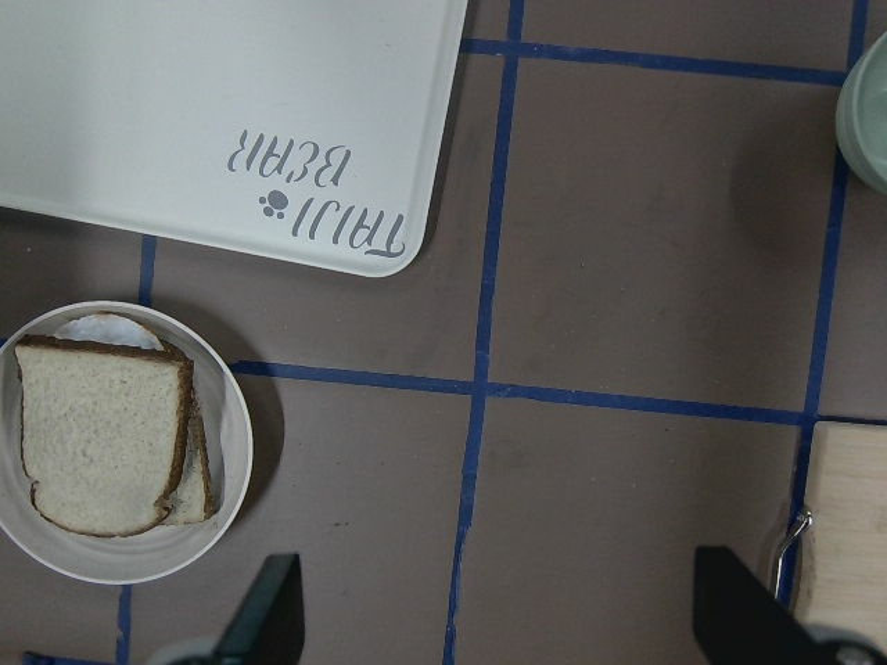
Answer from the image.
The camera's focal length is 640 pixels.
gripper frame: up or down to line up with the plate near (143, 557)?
Down.
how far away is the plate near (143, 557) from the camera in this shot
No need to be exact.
Approx. 465 millimeters.
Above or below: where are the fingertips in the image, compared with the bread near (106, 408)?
Below.
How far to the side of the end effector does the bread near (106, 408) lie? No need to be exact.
239 millimeters left.
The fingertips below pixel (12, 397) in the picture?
Yes.
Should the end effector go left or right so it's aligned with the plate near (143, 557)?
Left.
